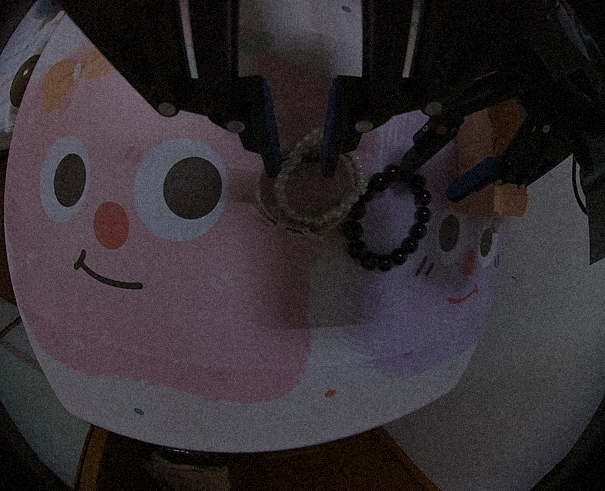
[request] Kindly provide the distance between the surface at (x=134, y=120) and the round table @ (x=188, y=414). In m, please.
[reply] about 0.264 m
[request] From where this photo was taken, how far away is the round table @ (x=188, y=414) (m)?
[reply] about 0.155 m
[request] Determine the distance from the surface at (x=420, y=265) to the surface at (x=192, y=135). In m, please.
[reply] about 0.222 m
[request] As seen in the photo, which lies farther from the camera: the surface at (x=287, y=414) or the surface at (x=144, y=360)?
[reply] the surface at (x=287, y=414)
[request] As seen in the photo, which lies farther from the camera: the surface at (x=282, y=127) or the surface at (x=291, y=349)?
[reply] the surface at (x=291, y=349)
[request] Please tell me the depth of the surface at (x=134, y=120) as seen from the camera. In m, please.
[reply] about 0.115 m
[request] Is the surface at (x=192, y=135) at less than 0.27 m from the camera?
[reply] yep
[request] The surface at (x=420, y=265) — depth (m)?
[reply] about 0.202 m
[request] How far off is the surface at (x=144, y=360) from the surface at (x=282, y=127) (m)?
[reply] about 0.217 m
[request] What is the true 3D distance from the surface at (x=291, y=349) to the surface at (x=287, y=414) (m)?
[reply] about 0.095 m
